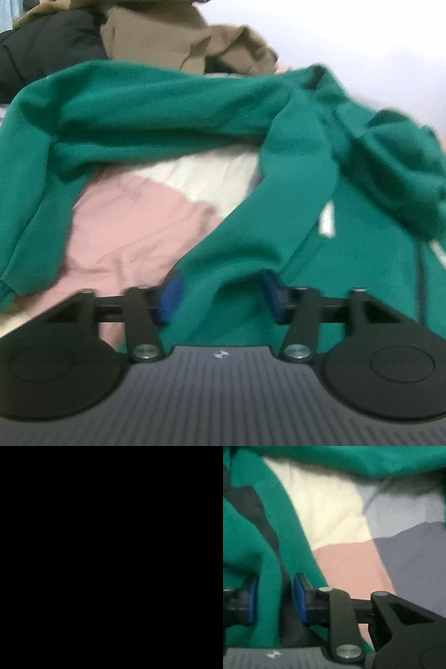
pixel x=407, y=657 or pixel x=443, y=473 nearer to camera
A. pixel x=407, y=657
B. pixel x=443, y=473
A
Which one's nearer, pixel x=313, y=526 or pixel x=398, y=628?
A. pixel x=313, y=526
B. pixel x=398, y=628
B
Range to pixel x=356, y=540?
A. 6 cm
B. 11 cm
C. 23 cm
C
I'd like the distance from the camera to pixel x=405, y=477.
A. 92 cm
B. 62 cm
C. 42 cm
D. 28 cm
D
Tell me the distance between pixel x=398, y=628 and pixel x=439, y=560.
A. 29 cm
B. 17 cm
B
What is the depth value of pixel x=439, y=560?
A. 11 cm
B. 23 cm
B
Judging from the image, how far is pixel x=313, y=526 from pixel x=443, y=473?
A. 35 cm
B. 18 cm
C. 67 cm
B
